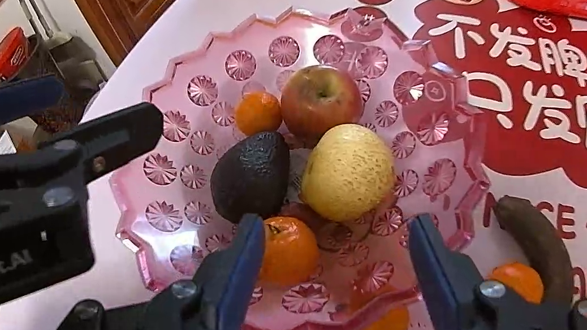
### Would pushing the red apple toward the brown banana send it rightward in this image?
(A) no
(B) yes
(B) yes

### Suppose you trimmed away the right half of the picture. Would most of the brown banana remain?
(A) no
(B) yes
(A) no

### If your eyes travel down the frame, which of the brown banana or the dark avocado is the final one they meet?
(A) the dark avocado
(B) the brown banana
(B) the brown banana

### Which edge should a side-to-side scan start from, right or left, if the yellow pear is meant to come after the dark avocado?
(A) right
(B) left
(B) left

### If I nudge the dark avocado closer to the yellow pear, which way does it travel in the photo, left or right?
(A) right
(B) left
(A) right

